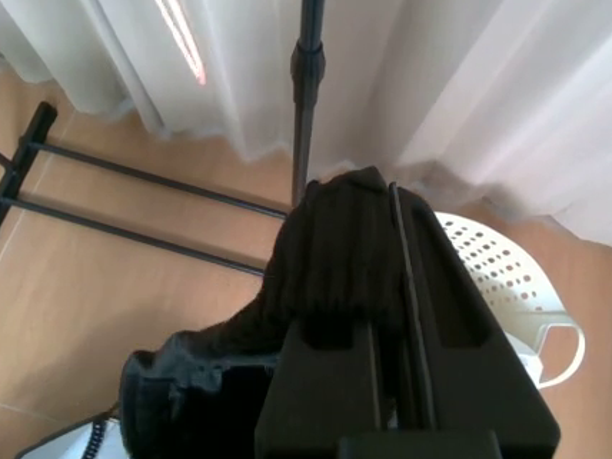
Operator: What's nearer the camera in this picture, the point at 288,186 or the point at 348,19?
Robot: That's the point at 348,19.
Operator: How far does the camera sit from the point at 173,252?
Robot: That's 124.4 cm.
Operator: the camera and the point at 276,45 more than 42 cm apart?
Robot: Yes.
